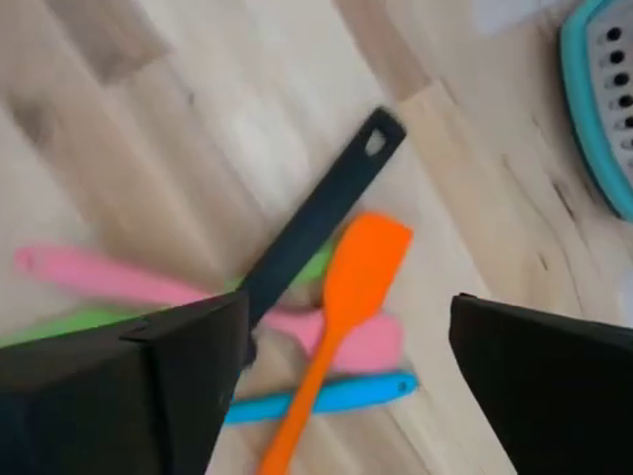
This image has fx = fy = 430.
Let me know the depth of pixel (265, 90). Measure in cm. 23.3
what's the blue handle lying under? The orange spatula crosses over the top of it.
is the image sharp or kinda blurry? Somewhat blurry
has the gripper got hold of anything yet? No, the jaws are open with nothing clamped between them.
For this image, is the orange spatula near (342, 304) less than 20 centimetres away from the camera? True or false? false
